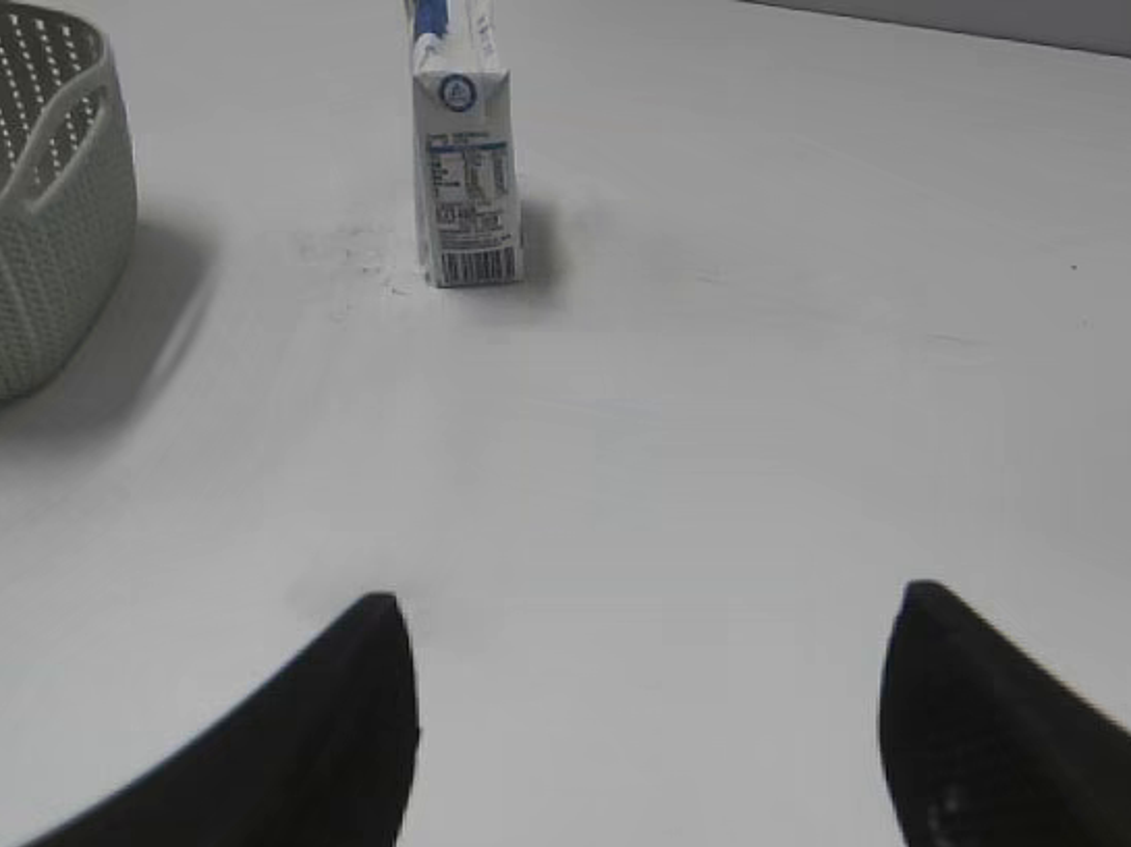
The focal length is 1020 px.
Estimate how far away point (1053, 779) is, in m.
0.08
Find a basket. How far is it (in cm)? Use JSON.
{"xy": [59, 187], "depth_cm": 35.4}
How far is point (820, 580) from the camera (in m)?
0.36
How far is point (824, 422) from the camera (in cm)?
41.6
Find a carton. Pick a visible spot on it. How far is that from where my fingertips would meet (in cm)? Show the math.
Where the fingertips would meet: at (656, 674), depth ≈ 12.1 cm
Carton: at (465, 175), depth ≈ 41.0 cm
Ahead = object depth − fingertip depth = 41.0 − 12.1 = 28.9 cm
Right of the fingertips ≈ -7.9 cm
Down from the fingertips ≈ -14.0 cm
Distance = √(ahead² + right² + down²) = √(28.9² + (-7.9)² + (-14.0)²) = 33.1 cm
